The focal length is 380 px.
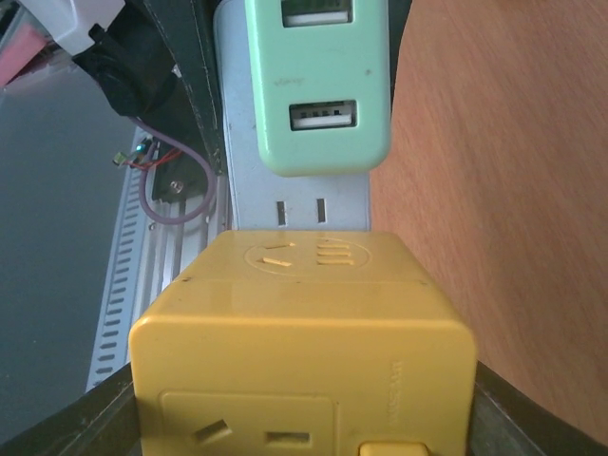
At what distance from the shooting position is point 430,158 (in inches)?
12.89

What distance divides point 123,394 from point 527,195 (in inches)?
11.96

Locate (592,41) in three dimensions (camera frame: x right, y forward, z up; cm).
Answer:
(25.5, 32.4, 16.1)

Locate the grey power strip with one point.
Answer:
(249,204)

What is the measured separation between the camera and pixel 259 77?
0.285 feet

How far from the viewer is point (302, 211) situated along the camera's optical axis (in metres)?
0.114

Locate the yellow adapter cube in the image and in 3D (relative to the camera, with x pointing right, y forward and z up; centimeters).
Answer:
[304, 313], at (0.1, 6.3, -1.5)

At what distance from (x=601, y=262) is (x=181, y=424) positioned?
0.938 feet

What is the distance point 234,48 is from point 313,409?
0.093 m

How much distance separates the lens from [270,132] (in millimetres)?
89

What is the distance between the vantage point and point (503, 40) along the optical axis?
0.358m

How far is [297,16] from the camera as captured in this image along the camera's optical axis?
85 millimetres

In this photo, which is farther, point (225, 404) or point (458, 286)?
point (458, 286)

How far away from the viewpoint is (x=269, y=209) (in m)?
0.114

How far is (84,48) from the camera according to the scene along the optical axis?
0.318 m

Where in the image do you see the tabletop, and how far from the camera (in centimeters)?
(513,142), 30.7 centimeters

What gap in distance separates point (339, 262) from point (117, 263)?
376mm

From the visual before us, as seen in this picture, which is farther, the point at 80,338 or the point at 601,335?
the point at 80,338

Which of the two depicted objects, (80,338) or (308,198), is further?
(80,338)

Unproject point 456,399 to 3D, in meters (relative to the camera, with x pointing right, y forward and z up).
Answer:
(0.026, 0.063, -0.029)
